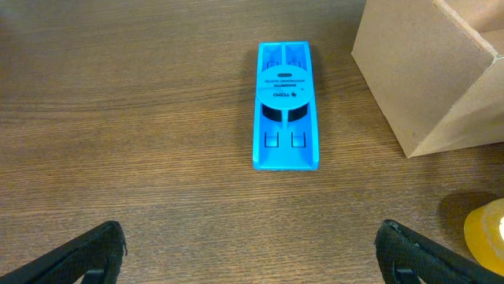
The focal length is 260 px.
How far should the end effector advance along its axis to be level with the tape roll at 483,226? Around 2.0in
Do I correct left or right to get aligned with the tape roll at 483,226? Right
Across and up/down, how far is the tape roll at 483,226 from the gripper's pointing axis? 5.8in right and 1.8in down
